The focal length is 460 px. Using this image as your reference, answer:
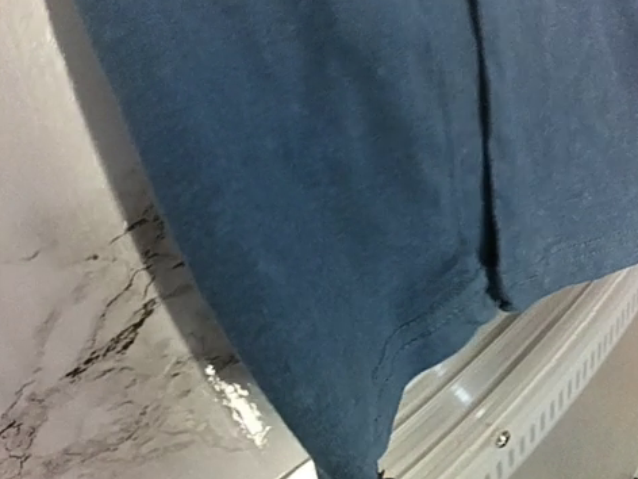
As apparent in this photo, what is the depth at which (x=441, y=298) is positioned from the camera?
0.156 m

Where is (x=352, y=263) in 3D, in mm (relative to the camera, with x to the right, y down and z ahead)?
(10, 7, 134)

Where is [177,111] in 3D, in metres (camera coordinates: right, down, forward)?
(-0.032, -0.029, 0.098)

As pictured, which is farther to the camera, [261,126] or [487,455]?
[487,455]

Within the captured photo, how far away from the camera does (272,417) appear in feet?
0.436

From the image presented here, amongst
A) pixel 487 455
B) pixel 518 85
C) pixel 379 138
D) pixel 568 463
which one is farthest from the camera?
pixel 568 463

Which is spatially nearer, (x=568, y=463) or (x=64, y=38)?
(x=64, y=38)

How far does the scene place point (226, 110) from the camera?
0.347ft

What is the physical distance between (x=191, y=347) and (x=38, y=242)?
48 millimetres

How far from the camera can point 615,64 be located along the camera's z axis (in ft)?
0.567

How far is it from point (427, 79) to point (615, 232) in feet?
0.398

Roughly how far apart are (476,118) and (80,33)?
0.130 m

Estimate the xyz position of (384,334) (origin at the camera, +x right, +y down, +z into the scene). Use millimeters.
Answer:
(21, 31, 143)

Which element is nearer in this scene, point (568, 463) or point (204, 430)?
point (204, 430)

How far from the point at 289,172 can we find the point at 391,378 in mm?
75

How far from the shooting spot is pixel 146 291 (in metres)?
0.107

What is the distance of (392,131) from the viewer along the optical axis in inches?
5.27

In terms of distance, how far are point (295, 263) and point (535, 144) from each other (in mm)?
114

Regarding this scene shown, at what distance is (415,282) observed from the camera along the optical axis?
0.150m

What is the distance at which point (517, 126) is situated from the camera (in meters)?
0.161

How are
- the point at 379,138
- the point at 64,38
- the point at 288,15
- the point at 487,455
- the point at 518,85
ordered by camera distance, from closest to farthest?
the point at 64,38
the point at 288,15
the point at 379,138
the point at 518,85
the point at 487,455

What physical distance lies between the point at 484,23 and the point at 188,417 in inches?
6.40

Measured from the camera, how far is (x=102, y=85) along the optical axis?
3.67 inches
